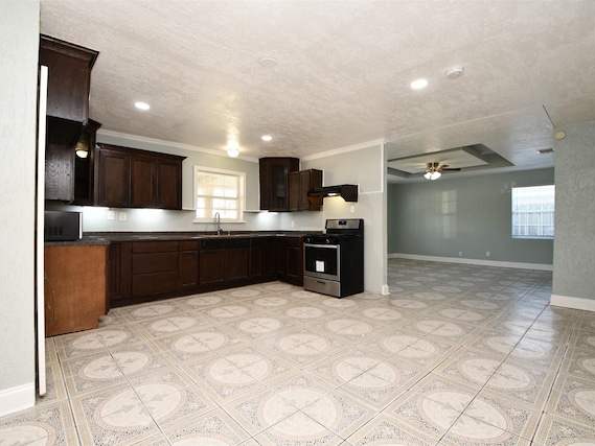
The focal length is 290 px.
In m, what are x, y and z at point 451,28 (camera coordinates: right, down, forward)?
(1.06, -1.34, 2.00)

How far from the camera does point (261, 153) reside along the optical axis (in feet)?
18.4

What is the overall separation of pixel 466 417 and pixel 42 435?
89.1 inches

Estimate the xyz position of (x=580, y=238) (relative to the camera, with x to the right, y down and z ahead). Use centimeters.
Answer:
(383, 21, 390)

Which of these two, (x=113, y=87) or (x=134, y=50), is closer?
(x=134, y=50)

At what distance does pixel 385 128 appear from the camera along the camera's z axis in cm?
414

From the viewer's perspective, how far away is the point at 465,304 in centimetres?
401

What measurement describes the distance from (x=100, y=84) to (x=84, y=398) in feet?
8.88

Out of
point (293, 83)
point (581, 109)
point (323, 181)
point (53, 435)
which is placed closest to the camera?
point (53, 435)

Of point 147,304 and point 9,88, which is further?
point 147,304

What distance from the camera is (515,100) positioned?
125 inches

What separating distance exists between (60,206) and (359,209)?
4.38m

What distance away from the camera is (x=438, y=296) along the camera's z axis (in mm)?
4493

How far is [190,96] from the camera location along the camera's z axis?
10.2 feet

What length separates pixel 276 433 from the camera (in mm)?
1501

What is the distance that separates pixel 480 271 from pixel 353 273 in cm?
416

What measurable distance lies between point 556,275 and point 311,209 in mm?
3812

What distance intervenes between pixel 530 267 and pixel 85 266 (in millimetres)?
8993

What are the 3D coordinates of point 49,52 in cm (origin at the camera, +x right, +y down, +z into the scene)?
(-183, -126, 217)

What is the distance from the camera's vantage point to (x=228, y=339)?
274 centimetres

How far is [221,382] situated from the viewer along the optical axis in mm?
2000

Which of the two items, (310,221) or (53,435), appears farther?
(310,221)

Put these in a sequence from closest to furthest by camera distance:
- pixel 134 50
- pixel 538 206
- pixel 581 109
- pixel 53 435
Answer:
pixel 53 435, pixel 134 50, pixel 581 109, pixel 538 206
